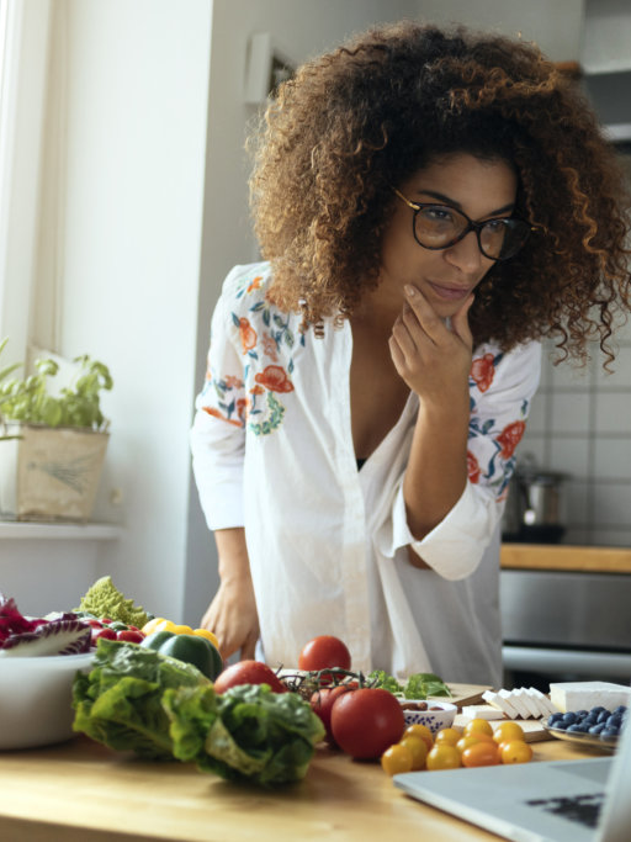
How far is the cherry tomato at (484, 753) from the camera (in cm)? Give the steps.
Endpoints: (461, 758), (500, 753)
Physical span ≈ 2.7 cm
Span in the image = sqrt((500 - 461)^2 + (758 - 753)^2) = 39 px
Focal length ≈ 1060 px
Distance = focal length * physical span / span in the image = 1060 * 2.7 / 39 = 73.4 cm
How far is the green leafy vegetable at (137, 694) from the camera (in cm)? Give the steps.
Endpoints: (72, 690), (171, 739)
Physical span ≈ 7.2 cm
Span in the image = sqrt((171 - 72)^2 + (739 - 690)^2) = 110 px
Distance = focal length * physical span / span in the image = 1060 * 7.2 / 110 = 69.4 cm
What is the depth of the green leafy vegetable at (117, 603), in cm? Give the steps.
Endpoints: (92, 584), (140, 628)
Physical span ≈ 6.4 cm
Span in the image = sqrt((140 - 92)^2 + (628 - 584)^2) = 65 px
Distance = focal length * physical span / span in the image = 1060 * 6.4 / 65 = 104.4 cm
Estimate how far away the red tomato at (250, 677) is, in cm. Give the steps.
Endpoints: (213, 686), (284, 685)
Physical span ≈ 5.0 cm
Span in the image = sqrt((284 - 213)^2 + (686 - 685)^2) = 71 px
Distance = focal length * physical span / span in the image = 1060 * 5.0 / 71 = 74.6 cm
